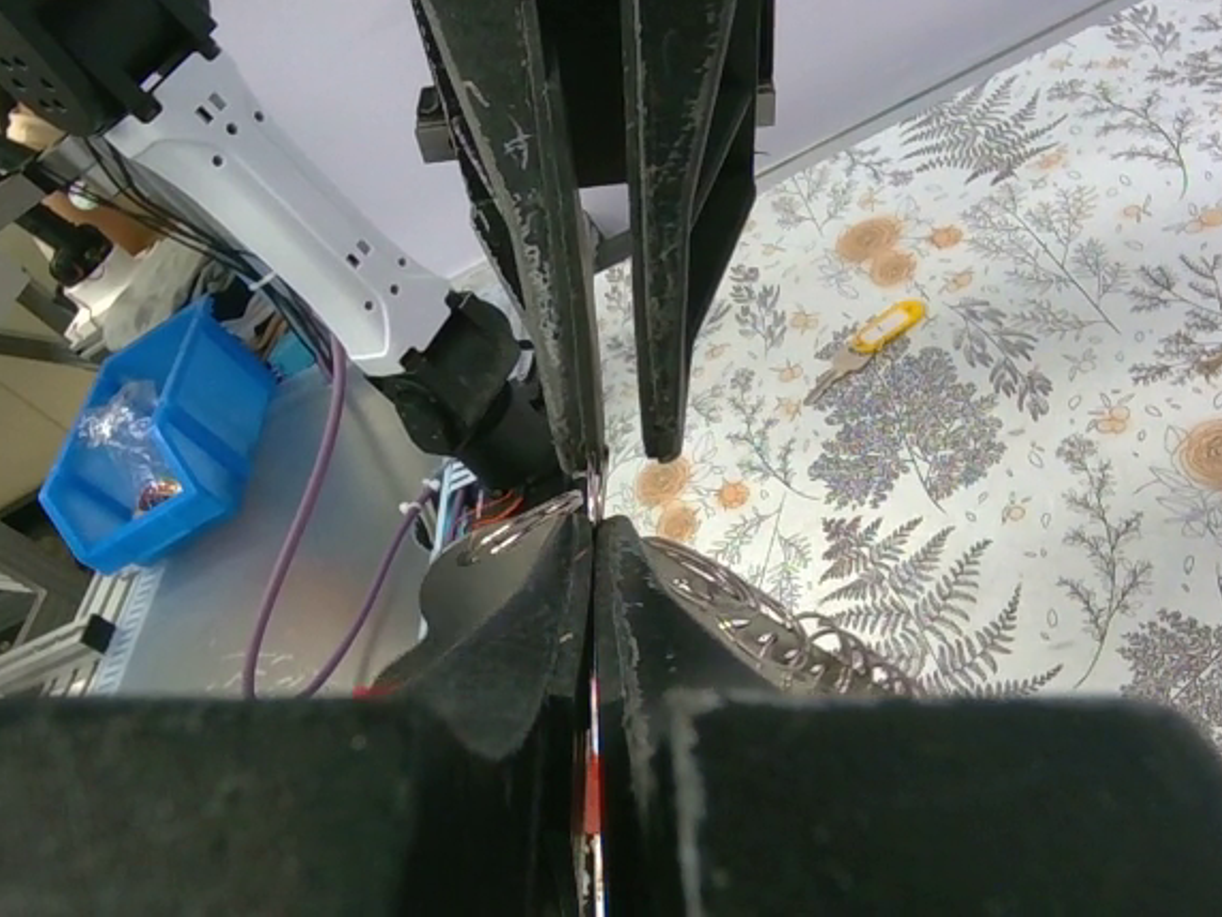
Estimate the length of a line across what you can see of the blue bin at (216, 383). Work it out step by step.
Physical size: about 24.3 cm
Edge pixels: (51, 517), (269, 371)
Apparent size = sqrt((269 - 51)^2 + (517 - 371)^2) = 262 px
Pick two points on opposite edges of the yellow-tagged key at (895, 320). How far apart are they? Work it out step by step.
Physical size: about 5.0 cm
Edge pixels: (852, 349), (922, 303)
Apparent size = sqrt((922 - 852)^2 + (349 - 303)^2) = 84 px
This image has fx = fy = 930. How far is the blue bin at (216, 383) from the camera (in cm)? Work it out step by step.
Distance from the camera = focal length * physical size / apparent size = 930 * 24.3 / 262 = 86.3 cm
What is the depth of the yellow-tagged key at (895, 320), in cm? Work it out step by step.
Distance from the camera = focal length * physical size / apparent size = 930 * 5.0 / 84 = 55.4 cm
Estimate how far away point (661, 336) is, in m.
0.15
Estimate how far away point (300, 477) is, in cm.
83.7
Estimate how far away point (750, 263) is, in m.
0.69
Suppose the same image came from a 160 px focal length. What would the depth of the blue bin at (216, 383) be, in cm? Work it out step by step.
Distance from the camera = focal length * physical size / apparent size = 160 * 24.3 / 262 = 14.8 cm
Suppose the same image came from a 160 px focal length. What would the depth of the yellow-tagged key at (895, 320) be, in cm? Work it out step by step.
Distance from the camera = focal length * physical size / apparent size = 160 * 5.0 / 84 = 9.5 cm
